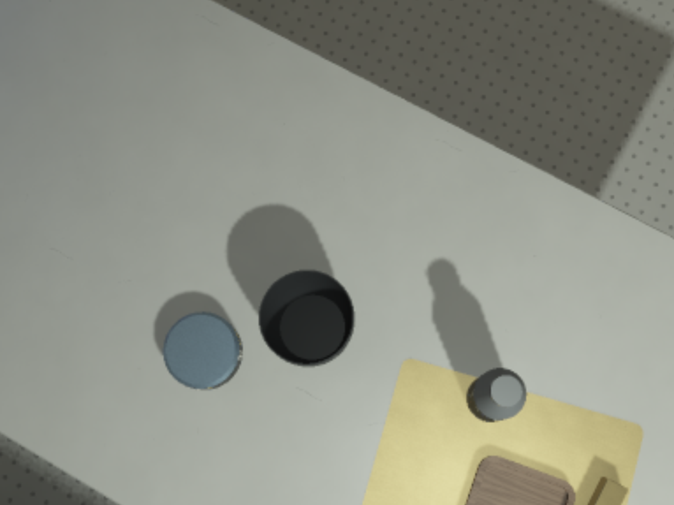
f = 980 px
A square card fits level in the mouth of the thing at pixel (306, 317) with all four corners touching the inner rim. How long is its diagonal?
About 0.097 m
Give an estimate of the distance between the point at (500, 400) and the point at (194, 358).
About 0.344 m
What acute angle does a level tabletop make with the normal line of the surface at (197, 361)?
About 90 degrees
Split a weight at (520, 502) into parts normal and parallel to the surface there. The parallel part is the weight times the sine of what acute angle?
About 0 degrees
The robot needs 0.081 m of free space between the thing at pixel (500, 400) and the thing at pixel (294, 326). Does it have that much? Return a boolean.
True
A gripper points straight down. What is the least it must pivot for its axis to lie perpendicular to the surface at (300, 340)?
About 0 degrees
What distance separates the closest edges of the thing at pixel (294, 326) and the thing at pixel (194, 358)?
About 0.037 m
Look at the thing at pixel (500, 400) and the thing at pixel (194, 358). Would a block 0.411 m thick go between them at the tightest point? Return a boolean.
False
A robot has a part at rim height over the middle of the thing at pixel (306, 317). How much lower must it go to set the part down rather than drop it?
About 0.088 m
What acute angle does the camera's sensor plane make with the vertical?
About 79 degrees
